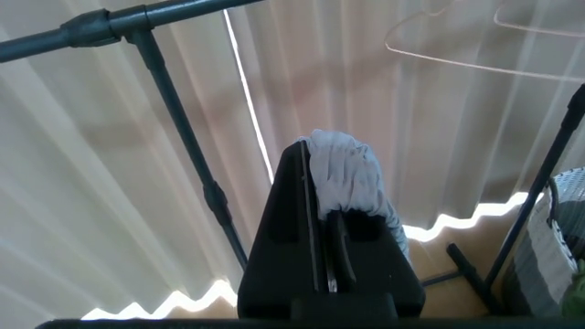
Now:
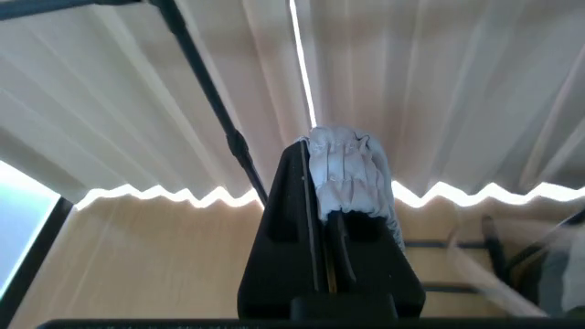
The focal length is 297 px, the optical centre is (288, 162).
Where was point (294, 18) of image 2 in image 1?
[244, 81]
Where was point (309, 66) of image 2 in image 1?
[262, 126]
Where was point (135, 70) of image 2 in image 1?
[71, 162]
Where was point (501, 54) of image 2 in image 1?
[418, 92]
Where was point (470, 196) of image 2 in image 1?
[428, 230]
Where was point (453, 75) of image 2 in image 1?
[388, 115]
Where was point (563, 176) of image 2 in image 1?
[490, 194]
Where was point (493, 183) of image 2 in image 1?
[442, 213]
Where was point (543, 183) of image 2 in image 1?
[479, 203]
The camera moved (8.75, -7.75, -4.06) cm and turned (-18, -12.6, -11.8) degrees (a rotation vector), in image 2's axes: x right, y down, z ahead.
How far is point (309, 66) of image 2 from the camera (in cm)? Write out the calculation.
Match in image 1: (262, 126)
Lens distortion: small
Corrected for the turn = (262, 126) rotated by (18, 12.6, 11.8) degrees = (348, 26)
Shift in y = 26 − 66 = -40 px
Pixels from centre = 26 − 162 = -136 px
Depth = (focal length × move down − pixels from centre × move ahead) / shift = (297 × (-7.75) − (-136) × (-4.06)) / (-40) = (-2301.75 − 552.16) / (-40) = -2853.91 / (-40) = 71.3 cm
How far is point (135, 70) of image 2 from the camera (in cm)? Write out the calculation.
Match in image 1: (71, 162)
Lens distortion: small
Corrected for the turn = (71, 162) rotated by (18, 12.6, 11.8) degrees = (161, 35)
Shift in y = 35 − 70 = -35 px
Pixels from centre = 35 − 162 = -127 px
Depth = (focal length × move down − pixels from centre × move ahead) / shift = (297 × (-7.75) − (-127) × (-4.06)) / (-35) = (-2301.75 − 515.62) / (-35) = -2817.37 / (-35) = 80.5 cm
